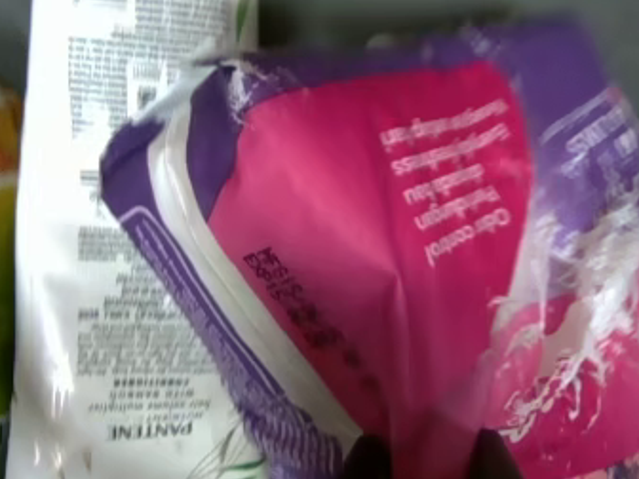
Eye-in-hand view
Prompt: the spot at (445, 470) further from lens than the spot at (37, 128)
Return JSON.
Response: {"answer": false}

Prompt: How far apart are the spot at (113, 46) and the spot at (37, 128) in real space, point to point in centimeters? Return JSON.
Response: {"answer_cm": 2.7}

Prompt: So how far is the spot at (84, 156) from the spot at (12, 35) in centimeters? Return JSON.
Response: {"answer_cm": 5.7}

